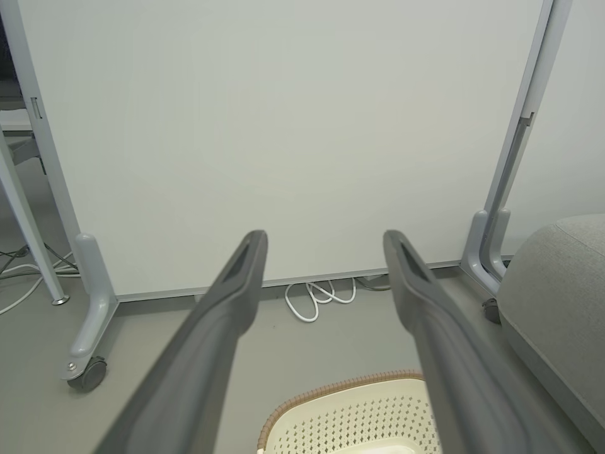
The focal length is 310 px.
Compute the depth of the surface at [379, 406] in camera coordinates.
Measured from the camera, the surface at [379, 406] is 19.0 inches away.
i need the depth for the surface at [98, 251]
Looking through the camera, the surface at [98, 251] is about 27.3 inches away.
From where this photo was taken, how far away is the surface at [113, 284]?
The distance from the camera to the surface at [113, 284] comes out to 29.0 inches.
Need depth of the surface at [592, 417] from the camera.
The z-distance from the camera to the surface at [592, 417] is 16.9 inches.
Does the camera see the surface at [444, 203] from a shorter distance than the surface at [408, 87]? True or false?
False.
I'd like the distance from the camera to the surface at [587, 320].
Along the camera's viewing axis, the surface at [587, 320] is 17.2 inches out.
